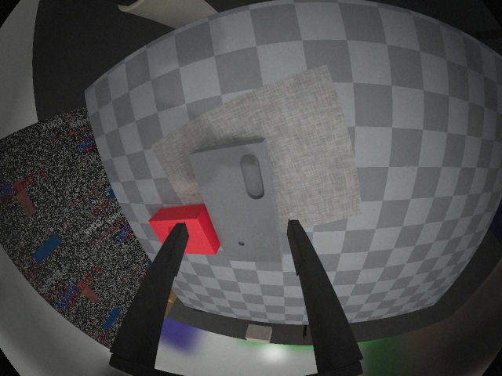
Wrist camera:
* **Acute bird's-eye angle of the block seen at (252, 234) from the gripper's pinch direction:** 80 deg
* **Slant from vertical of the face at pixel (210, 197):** 90 deg
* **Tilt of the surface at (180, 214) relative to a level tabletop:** 90 deg
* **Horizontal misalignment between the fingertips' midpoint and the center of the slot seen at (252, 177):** 1.9 cm
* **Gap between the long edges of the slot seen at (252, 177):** 2.3 cm
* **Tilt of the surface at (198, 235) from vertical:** 90 deg
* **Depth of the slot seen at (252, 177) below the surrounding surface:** 0.8 cm
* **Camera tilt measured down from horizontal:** 59 deg
